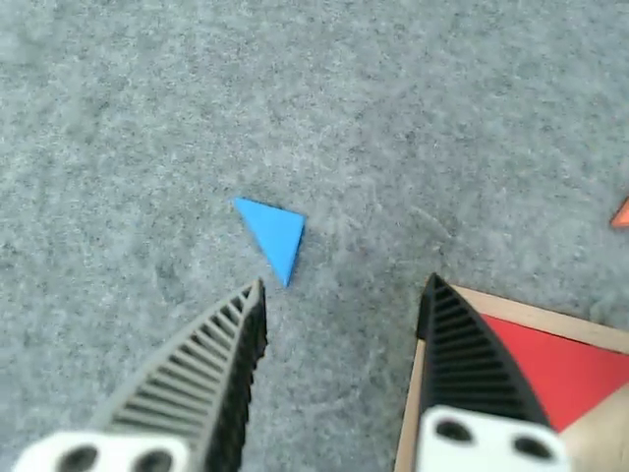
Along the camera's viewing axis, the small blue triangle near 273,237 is 197 mm out.
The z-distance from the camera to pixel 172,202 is 202 mm.
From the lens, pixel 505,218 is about 214 mm away.
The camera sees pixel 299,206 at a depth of 208 mm.
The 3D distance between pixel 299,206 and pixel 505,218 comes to 99 mm.
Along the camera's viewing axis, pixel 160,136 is 211 mm out.
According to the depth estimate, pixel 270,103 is 221 mm from the camera.
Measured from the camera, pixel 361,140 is 221 mm away.
